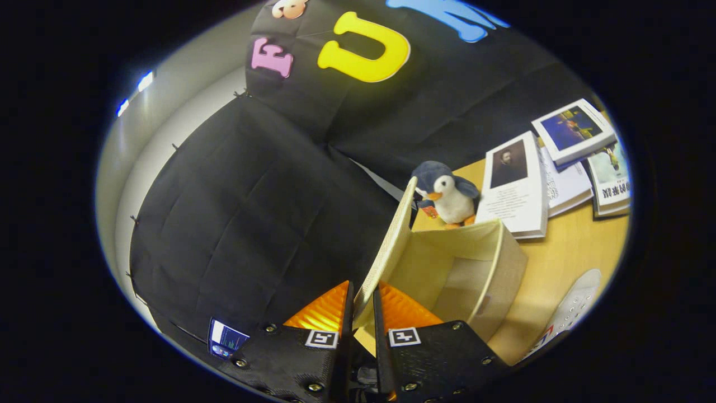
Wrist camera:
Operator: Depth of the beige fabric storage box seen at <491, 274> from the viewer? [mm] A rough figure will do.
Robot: 163
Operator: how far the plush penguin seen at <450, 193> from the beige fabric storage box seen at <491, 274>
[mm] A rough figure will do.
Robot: 274
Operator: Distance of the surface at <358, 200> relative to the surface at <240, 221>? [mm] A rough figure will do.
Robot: 671
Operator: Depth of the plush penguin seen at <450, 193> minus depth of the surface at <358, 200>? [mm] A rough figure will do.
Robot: -619
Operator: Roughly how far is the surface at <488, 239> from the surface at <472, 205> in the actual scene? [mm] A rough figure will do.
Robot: 199
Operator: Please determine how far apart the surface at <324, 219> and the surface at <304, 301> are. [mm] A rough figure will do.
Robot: 524
